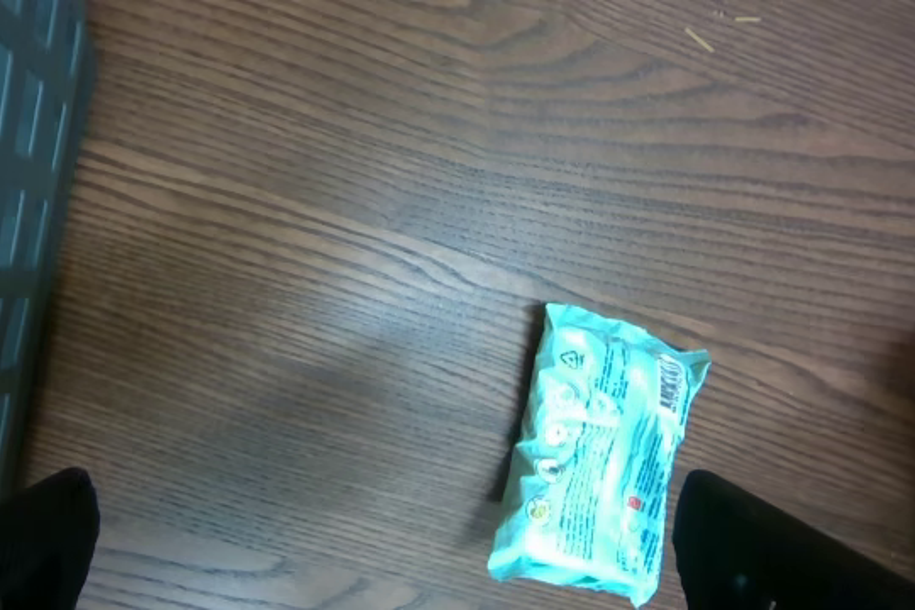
<question>Relative to my fingertips, how far to the side is the teal packet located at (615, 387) (inches)? Tell me briefly.</question>
<answer>Roughly 4 in to the right.</answer>
<question>How far ahead of the fingertips is the teal packet, measured along the gripper's pointing direction (inches)? Tell me briefly.</question>
<answer>Something like 5 in.</answer>
